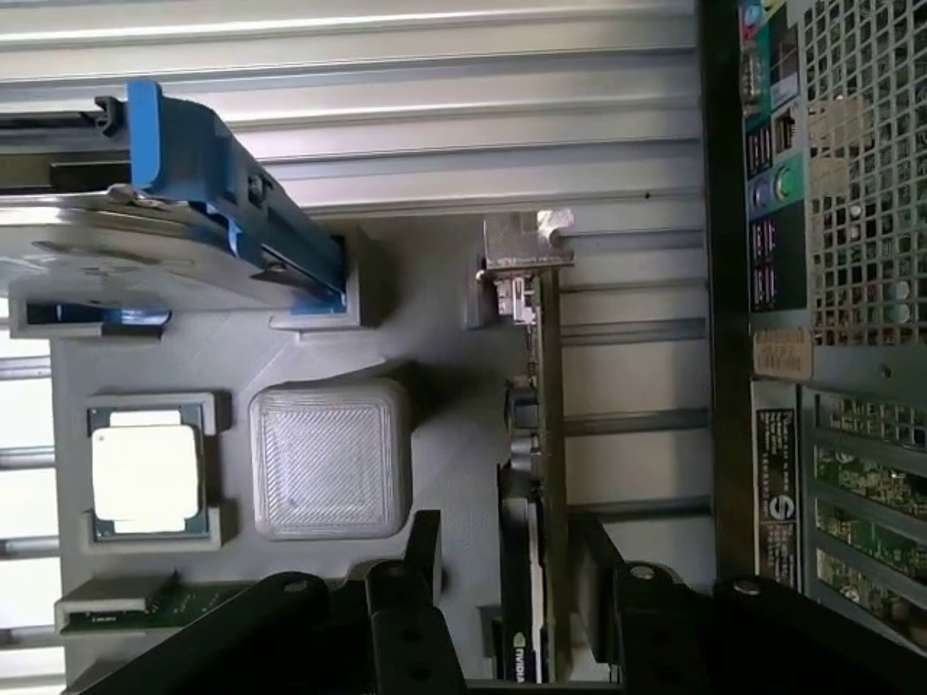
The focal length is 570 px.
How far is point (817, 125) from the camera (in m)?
0.183
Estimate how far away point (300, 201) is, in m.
0.250
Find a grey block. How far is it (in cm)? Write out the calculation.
Position in the image: (330, 456)
Opposite edges: (329, 380), (333, 540)
Size in pixels = sqrt((333 - 329)**2 + (540 - 380)**2) = 160 px
Actual size ~ 2.9 cm
Distance = focal length * actual size / size in pixels = 570 * 2.9 / 160 = 10.3 cm
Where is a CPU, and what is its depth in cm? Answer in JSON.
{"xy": [147, 479], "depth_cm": 22.5}
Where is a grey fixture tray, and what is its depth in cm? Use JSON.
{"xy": [436, 333], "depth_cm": 24.2}
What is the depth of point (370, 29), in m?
0.248
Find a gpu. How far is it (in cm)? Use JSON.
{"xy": [535, 479], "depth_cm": 16.9}
